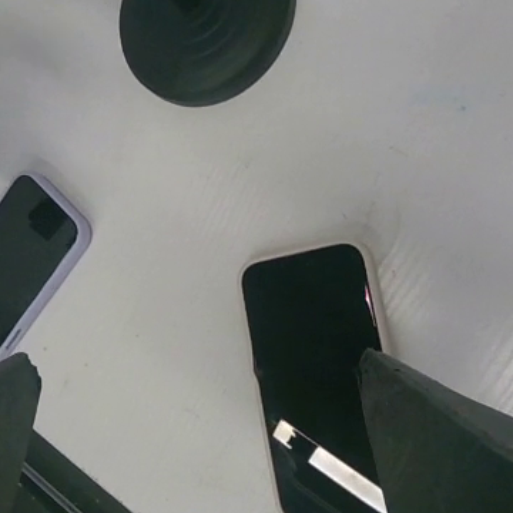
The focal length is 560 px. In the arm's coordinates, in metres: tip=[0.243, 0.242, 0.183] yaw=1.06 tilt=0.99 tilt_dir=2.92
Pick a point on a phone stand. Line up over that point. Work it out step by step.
Phone stand: at (207, 14)
Where the gripper would land: (324, 342)
Offset right in the picture ≈ -0.063 m
Offset up in the picture ≈ 0.188 m
Picture right, in the arm's axes = (cos(yaw), sin(yaw)) = (cos(1.06), sin(1.06)) = (0.489, 0.872)
Picture up, in the arm's axes = (-sin(yaw), cos(yaw)) = (-0.872, 0.489)
Move = offset right * picture right + offset up * picture up = -0.063 * (0.489, 0.872) + 0.188 * (-0.872, 0.489) = (-0.195, 0.037) m
New position = tip + move = (0.243, 0.242) + (-0.195, 0.037) = (0.048, 0.279) m
Length of the move = sqrt((-0.195)^2 + 0.037^2) = 0.198 m
Lined up before the move (within 0.02 m)? 0.198 >= 0.02, so no
